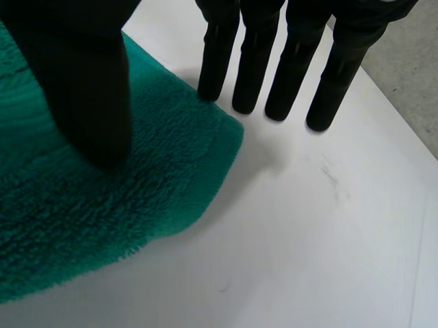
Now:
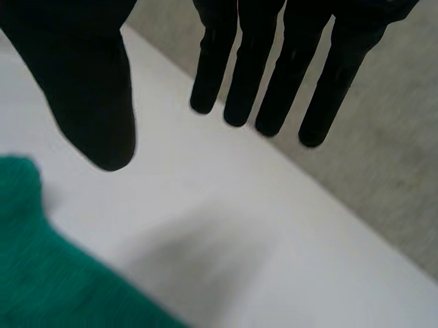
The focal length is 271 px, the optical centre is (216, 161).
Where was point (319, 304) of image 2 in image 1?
[336, 144]
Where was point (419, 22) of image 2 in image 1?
out of view
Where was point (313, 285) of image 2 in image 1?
[333, 128]
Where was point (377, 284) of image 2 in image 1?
[395, 153]
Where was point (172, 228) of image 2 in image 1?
[183, 20]
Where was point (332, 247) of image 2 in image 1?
[358, 108]
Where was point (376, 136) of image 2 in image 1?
out of view
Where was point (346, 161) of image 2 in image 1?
[396, 30]
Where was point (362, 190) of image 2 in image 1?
[403, 68]
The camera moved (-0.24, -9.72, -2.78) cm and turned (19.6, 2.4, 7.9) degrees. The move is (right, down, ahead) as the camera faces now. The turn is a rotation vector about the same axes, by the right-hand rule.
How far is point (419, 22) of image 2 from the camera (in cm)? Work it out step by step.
Same point in image 1: out of view, so can't triangulate
Estimated depth: about 45.2 cm
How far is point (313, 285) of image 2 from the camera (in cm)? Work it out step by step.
Same point in image 1: (333, 128)
Lens distortion: small
Without the rotation = (333, 128) rotated by (-19.6, -2.4, -7.9) degrees = (321, 206)
Shift in y = 206 - 285 = -79 px
Pixels from centre = 206 - 161 = 45 px
Depth = (focal length * move down - pixels from centre * move ahead) / shift = (271 * (-9.72) - 45 * (-2.78)) / (-79) = (-2634.12 - (-125.1)) / (-79) = -2509.02 / (-79) = 31.8 cm
